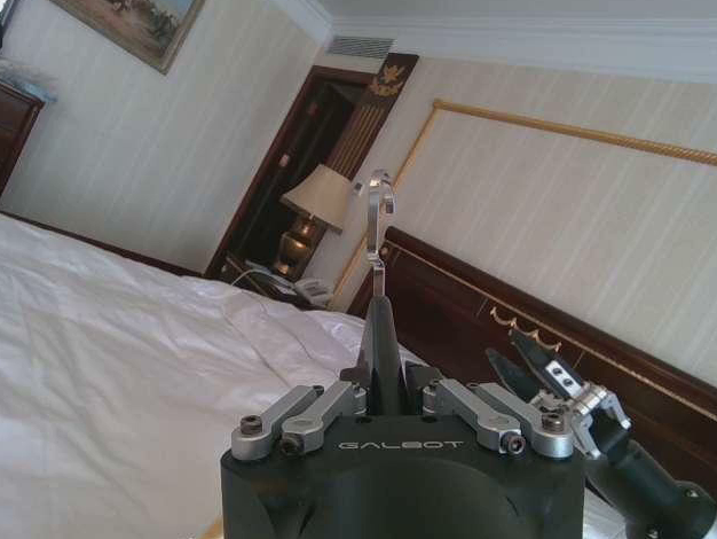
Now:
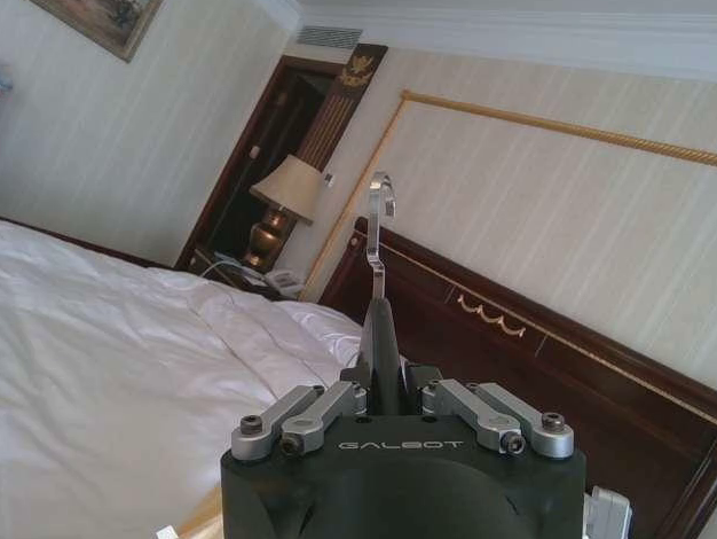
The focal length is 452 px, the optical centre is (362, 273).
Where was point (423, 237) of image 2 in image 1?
[454, 248]
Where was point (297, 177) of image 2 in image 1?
[326, 186]
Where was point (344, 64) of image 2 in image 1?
[374, 74]
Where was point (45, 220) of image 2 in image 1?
[83, 228]
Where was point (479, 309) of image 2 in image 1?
[513, 321]
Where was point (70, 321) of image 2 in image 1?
[111, 331]
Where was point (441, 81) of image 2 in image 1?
[473, 90]
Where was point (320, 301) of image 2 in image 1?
[349, 310]
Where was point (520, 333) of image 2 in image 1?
[556, 347]
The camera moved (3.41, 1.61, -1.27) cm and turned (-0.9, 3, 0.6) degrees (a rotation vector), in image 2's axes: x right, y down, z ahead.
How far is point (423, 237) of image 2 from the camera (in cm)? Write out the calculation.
In image 1: (454, 248)
Lens distortion: small
With the camera's turn undone = (454, 248) rotated by (0.9, -3, -0.6) degrees = (429, 240)
Shift in x = 429 − 423 = 6 px, too small to triangulate
Depth ≈ 240.2 cm
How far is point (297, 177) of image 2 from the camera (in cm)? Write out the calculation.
In image 1: (326, 186)
Lens distortion: small
With the camera's turn undone = (326, 186) rotated by (0.9, -3, -0.6) degrees = (301, 179)
Shift in x = 301 − 297 = 4 px, too small to triangulate
Depth ≈ 270.1 cm
